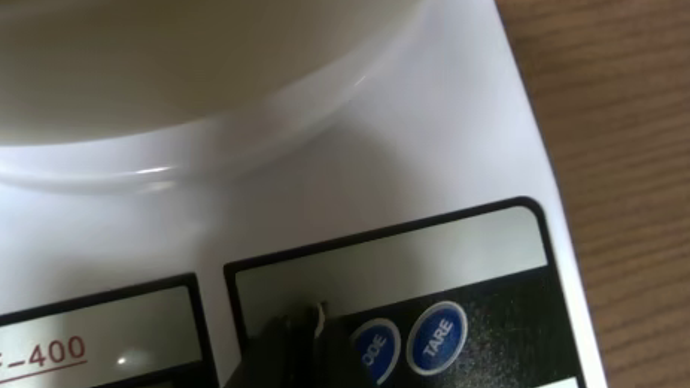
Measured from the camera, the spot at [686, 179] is 0.134 m away.
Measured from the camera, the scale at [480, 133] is 0.105 m away.
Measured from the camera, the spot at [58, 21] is 0.080 m away.
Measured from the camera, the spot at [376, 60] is 0.103 m away.
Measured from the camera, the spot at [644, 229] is 0.129 m away.
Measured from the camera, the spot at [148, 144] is 0.092 m away.
